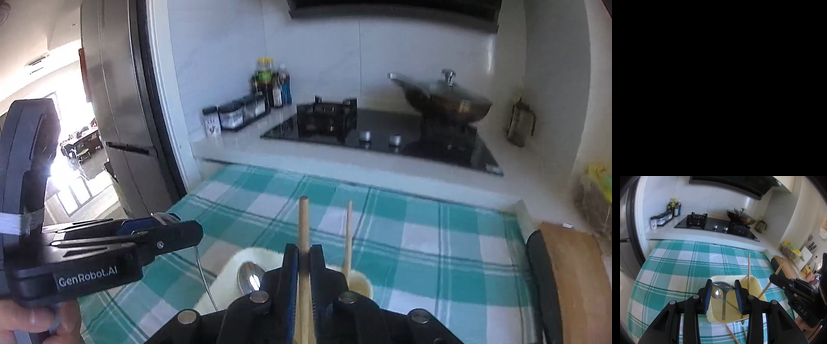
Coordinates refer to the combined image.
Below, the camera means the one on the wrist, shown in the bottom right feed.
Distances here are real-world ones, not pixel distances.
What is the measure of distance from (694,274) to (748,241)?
0.49 meters

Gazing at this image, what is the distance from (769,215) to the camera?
800 millimetres

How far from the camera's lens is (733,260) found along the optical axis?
471mm

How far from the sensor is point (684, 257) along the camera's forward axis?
1.283ft

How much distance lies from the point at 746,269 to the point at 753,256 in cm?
17.3

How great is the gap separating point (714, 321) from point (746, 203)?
3.797 feet

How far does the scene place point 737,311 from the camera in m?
0.23

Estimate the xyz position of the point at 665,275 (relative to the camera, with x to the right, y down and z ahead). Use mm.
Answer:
(-254, 64, 283)

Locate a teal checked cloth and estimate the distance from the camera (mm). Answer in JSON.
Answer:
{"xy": [678, 269], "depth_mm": 331}

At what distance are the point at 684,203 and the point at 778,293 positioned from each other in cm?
126.1

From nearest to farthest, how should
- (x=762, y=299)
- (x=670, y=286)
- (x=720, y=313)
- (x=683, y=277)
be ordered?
(x=762, y=299)
(x=720, y=313)
(x=670, y=286)
(x=683, y=277)

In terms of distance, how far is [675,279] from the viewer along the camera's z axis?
0.29 metres

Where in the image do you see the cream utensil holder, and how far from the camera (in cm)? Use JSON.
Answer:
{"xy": [756, 283], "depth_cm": 23.6}

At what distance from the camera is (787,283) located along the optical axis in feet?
0.32

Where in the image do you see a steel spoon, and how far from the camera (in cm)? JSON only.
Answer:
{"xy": [723, 287], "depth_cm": 10.9}

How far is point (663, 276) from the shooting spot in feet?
0.91

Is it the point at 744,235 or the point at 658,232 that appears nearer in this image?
the point at 658,232

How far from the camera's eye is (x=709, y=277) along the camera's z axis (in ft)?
1.15

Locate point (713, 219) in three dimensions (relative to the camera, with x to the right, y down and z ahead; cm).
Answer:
(-10.8, -47.8, 81.5)

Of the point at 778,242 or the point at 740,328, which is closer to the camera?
the point at 740,328
